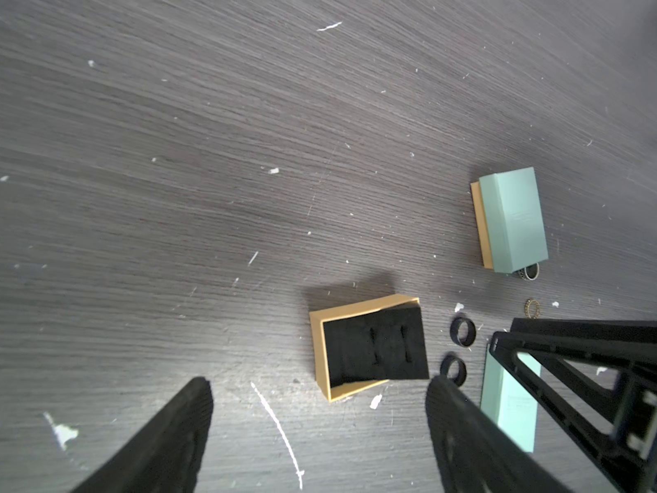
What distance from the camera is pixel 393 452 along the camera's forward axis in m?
0.22

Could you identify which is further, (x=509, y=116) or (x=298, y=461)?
(x=509, y=116)

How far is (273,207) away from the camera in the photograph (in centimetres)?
18.7

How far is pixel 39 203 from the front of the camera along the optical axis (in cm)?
13.6

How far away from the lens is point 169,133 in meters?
0.16

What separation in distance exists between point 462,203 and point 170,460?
26.4 centimetres

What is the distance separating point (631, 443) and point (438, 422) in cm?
11.4

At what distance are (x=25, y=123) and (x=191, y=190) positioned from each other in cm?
8.5

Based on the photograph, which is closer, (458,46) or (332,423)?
(332,423)

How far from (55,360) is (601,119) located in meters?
0.57

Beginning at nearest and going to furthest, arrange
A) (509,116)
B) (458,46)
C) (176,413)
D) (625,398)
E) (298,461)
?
1. (176,413)
2. (625,398)
3. (298,461)
4. (458,46)
5. (509,116)

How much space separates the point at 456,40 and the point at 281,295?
0.27 m

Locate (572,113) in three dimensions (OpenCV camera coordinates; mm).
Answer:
(286, -147, 336)

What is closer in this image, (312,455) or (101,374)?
(101,374)

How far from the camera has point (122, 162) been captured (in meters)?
0.15

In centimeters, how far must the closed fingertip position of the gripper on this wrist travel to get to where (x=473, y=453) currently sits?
4.8

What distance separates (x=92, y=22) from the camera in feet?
0.48

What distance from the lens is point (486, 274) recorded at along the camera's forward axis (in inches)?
10.55

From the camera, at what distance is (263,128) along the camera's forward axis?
18.5 cm

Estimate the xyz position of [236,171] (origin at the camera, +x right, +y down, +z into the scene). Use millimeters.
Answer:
(-61, -47, 177)

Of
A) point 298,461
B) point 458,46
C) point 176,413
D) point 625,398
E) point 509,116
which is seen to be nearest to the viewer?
point 176,413

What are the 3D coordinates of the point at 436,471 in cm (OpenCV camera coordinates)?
(8.7, 17.2, 23.6)

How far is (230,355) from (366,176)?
0.15 m

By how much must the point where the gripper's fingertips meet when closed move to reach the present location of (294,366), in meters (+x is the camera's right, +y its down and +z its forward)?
(-0.019, 0.029, 0.093)

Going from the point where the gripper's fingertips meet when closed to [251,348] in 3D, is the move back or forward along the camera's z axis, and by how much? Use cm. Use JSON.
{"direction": "forward", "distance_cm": 8.2}

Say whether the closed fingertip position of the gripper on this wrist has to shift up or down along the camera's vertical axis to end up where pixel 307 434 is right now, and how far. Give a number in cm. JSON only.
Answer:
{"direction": "down", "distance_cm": 7.3}

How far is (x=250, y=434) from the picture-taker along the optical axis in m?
0.18
